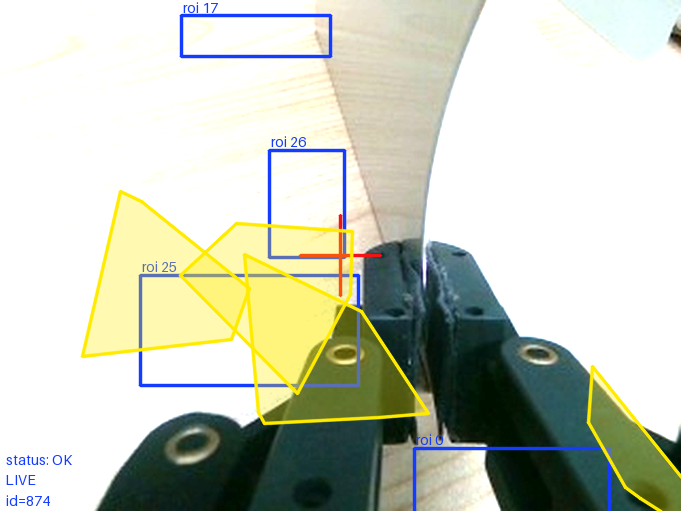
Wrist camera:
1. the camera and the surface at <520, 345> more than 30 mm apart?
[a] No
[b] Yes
[b]
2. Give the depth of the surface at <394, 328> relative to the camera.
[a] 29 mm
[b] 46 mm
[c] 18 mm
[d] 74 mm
[d]
